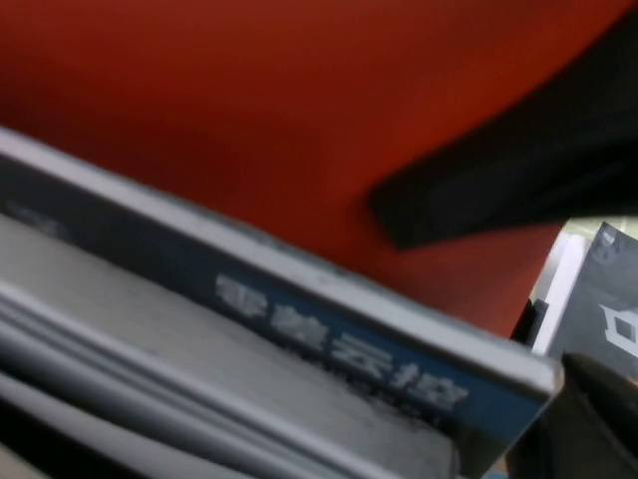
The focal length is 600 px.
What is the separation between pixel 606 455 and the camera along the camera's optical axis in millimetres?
79

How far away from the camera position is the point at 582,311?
0.367m

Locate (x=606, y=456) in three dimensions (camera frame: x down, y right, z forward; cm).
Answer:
(2.7, 3.7, 7.9)

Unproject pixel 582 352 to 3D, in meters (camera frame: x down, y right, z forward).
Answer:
(0.061, 0.151, 0.353)

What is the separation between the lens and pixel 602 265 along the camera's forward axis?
0.386m

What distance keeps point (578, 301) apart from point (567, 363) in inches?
11.22

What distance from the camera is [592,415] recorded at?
0.090 meters

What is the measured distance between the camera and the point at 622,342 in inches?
14.04

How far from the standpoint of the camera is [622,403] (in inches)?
3.67

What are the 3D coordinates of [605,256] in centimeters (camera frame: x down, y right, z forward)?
(0.7, 18.1, 38.9)

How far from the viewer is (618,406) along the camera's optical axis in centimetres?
9.3

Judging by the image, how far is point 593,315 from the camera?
1.199 ft

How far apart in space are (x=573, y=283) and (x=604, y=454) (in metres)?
0.322

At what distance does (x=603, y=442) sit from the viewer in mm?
82
